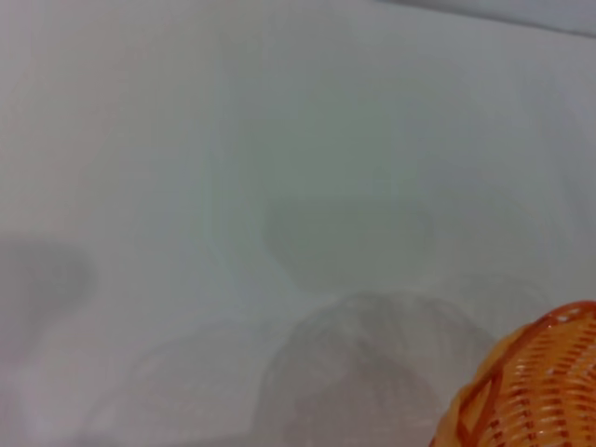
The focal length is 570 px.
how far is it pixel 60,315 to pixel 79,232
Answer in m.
Just about 0.036m.

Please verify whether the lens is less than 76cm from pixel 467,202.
yep

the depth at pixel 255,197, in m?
0.291m, roughly.

